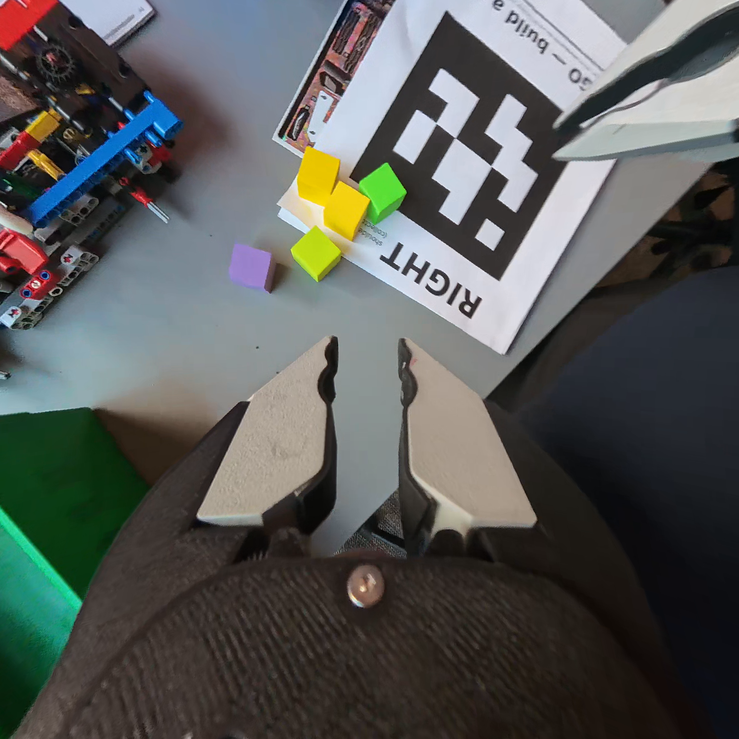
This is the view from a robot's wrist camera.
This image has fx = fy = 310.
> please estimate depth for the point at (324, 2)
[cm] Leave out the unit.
23.3
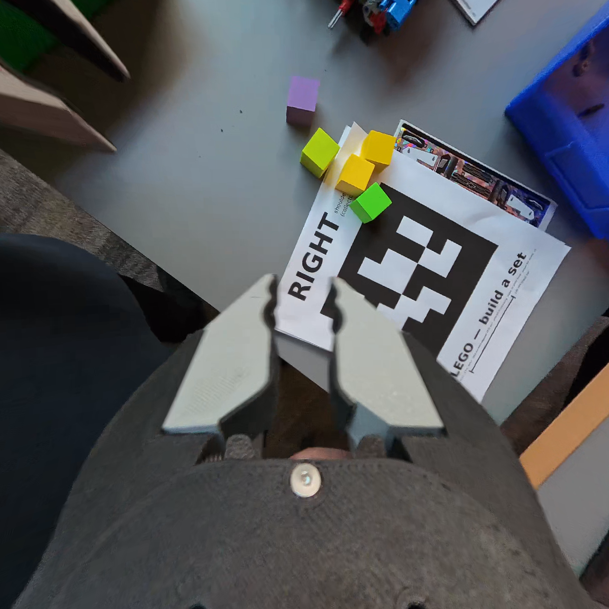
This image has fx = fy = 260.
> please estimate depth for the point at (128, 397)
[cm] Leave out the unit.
21.3
